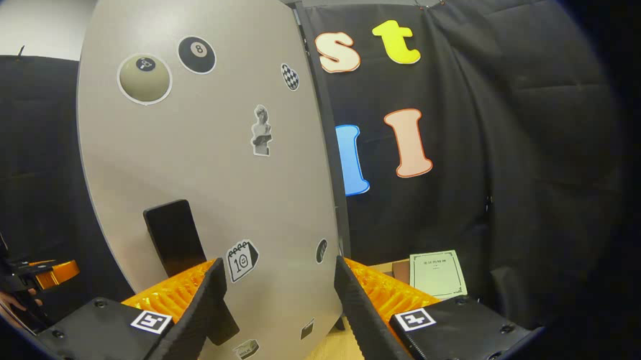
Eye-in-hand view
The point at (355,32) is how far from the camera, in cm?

Around 81.9 centimeters.

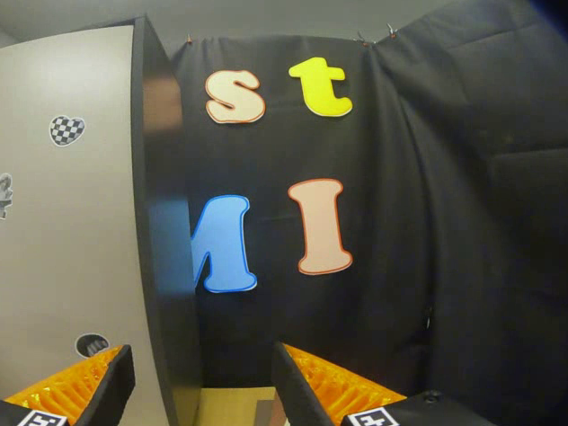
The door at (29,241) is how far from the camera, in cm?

Around 25.4 centimeters.

